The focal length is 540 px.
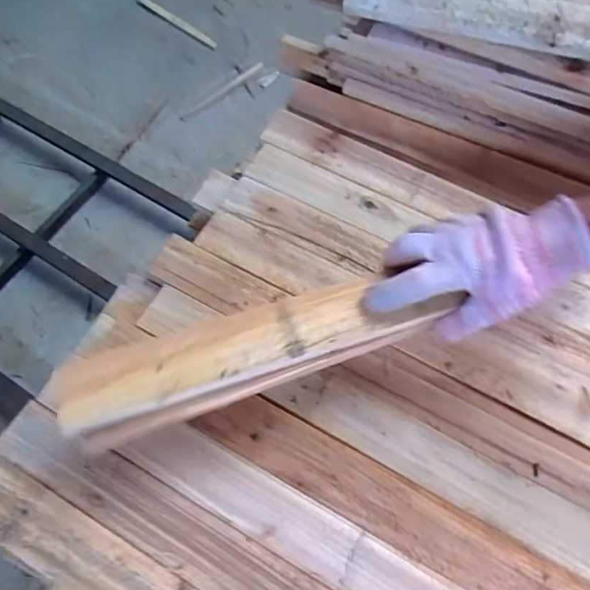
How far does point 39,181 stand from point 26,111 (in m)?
0.36

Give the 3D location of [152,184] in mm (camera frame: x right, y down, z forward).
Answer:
(-570, -440, 2121)

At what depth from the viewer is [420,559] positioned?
0.46 metres

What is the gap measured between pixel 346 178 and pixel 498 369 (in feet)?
0.86

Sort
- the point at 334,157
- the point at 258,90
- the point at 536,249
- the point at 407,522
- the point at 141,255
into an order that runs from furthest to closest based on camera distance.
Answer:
the point at 258,90
the point at 141,255
the point at 334,157
the point at 407,522
the point at 536,249

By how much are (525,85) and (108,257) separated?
1.71 metres

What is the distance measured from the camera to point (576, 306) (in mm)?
555

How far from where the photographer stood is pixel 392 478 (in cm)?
48.3

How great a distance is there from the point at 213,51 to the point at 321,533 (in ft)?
8.78

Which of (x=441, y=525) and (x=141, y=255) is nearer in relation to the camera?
(x=441, y=525)

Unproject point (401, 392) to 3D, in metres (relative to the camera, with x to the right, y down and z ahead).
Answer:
(0.100, 0.090, 0.516)

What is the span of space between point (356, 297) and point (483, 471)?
7.61 inches

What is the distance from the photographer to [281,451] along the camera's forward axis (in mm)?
488

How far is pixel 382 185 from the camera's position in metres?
0.61

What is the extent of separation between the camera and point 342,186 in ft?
2.01

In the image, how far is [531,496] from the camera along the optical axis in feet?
1.59

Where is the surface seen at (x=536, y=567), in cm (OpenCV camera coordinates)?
(19.7, 22.2, 46.0)

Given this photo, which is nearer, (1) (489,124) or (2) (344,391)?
(2) (344,391)

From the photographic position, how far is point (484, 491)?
0.48 m

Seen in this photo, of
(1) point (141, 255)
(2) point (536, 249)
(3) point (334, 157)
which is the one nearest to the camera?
(2) point (536, 249)

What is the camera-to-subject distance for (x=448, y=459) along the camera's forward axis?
0.49m

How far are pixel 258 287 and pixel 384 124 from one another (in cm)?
26.4

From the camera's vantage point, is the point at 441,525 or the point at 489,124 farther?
the point at 489,124
